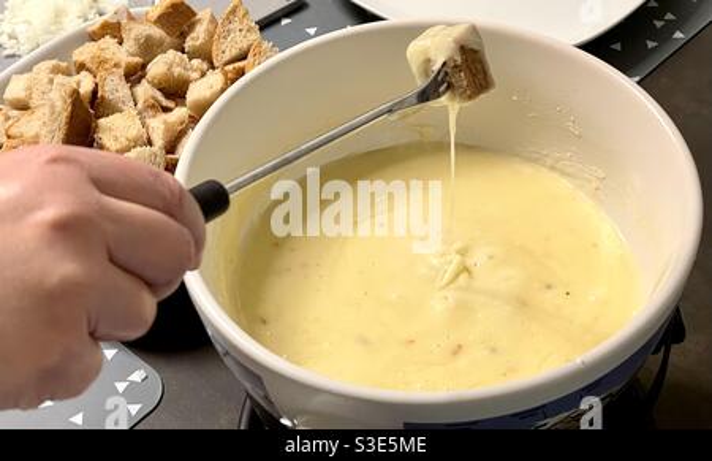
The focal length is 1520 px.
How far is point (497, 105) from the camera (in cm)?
78.0
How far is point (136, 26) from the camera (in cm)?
86.8
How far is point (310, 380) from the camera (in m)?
0.584
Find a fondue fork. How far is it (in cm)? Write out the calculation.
Pixel: (222, 194)
Edge pixels: (200, 203), (446, 80)
Apparent span = sqrt((446 - 200)^2 + (203 - 80)^2) = 275 px
Actual span: about 10.8 cm
Depth = focal length * actual span / apparent span = 1520 * 10.8 / 275 = 59.7 cm
